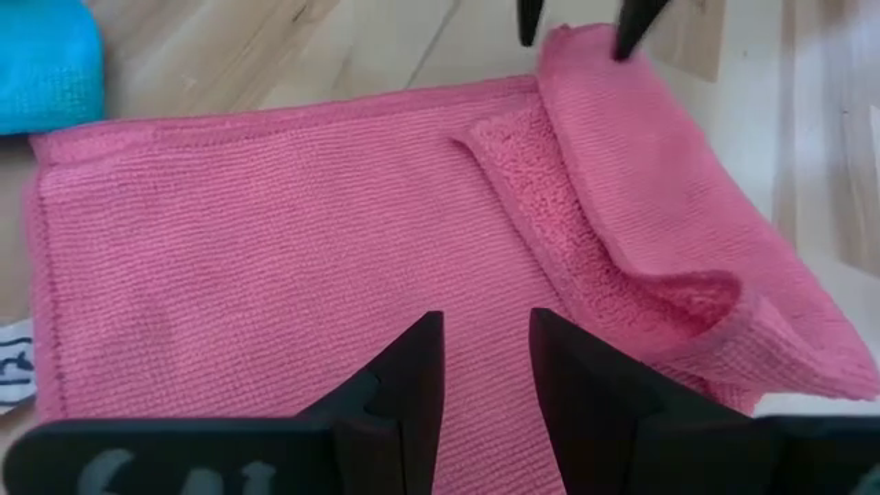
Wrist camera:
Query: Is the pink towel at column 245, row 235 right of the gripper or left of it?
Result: I'm going with left.
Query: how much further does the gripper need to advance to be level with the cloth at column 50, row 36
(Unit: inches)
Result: Still 2.6 in.
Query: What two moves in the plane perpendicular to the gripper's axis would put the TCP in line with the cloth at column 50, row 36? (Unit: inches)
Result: Shift 5.6 in left and 2.9 in up.
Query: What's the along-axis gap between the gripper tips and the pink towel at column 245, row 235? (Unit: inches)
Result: Something like 1.5 in.
